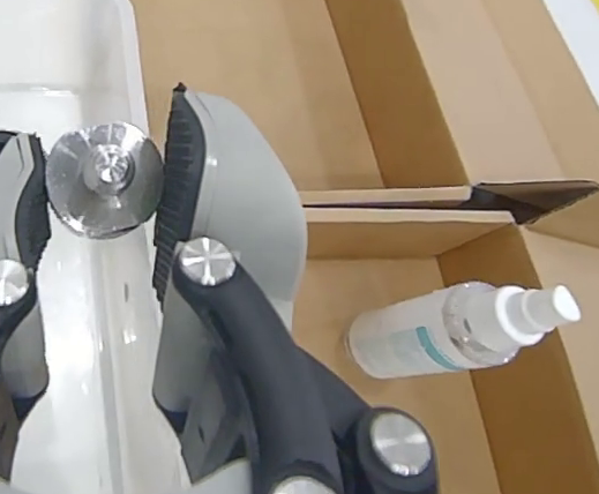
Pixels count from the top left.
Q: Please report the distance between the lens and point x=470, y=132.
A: 406 millimetres
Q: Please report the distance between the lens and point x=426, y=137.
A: 395 millimetres
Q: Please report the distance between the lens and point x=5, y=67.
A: 299 millimetres
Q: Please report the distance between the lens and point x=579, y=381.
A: 362 millimetres
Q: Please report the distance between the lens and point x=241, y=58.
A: 408 millimetres
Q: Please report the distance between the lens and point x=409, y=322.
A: 329 millimetres
